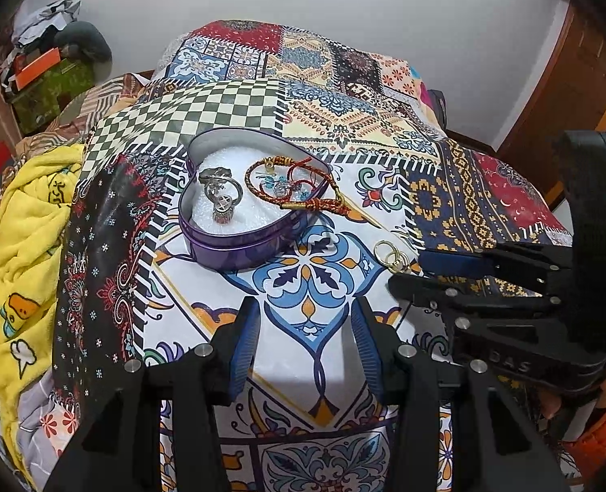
Query: Figure out whether pixel column 259, row 137 or pixel column 128, row 327 is nearer the camera.
A) pixel column 259, row 137
B) pixel column 128, row 327
Result: B
Query: Could you figure out which of pixel column 340, row 71 and pixel column 480, row 221 is farther away?
A) pixel column 480, row 221
B) pixel column 340, row 71
Result: B
Query: Estimate the camera's range to pixel column 436, row 213.
A) 218 millimetres
B) 430 millimetres
C) 111 millimetres
D) 56 millimetres
Result: A
Query: How much distance separates the camera from pixel column 345, row 173?
A) 98 millimetres
B) 214 millimetres
Result: B
Query: Range to pixel column 463, row 193?
A) 233 millimetres
B) 139 millimetres
Result: A
